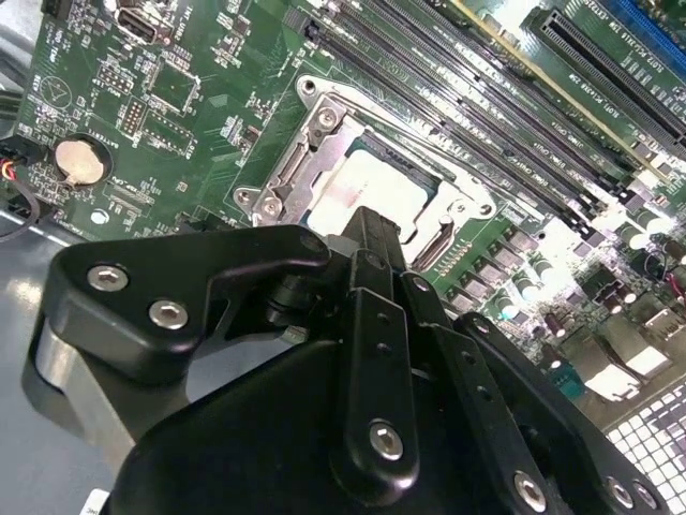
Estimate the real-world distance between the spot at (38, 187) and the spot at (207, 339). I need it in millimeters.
154 mm.
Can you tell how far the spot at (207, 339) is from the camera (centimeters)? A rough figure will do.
9 cm.
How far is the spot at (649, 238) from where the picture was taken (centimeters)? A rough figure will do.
20 cm.
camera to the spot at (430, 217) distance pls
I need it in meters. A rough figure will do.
0.19 m.
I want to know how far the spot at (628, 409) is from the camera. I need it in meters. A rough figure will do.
0.21 m.
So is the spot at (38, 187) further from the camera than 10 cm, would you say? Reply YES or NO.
YES.
